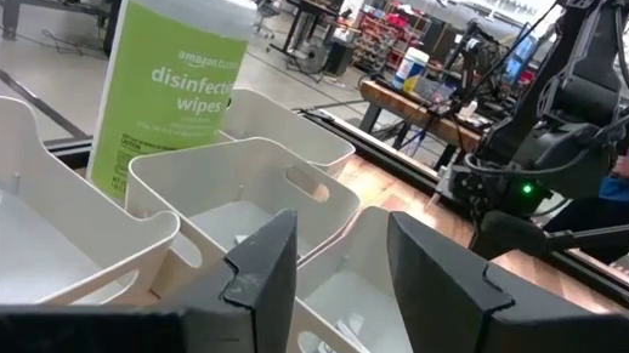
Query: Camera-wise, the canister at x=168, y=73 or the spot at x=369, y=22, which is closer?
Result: canister at x=168, y=73
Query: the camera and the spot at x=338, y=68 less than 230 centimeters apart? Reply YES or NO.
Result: NO.
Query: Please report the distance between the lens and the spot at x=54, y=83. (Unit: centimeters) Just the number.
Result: 245.6
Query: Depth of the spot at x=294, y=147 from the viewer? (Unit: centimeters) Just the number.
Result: 57.8
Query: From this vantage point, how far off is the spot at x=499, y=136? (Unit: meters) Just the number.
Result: 0.659
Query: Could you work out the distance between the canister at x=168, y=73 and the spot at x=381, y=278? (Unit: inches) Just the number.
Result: 10.9
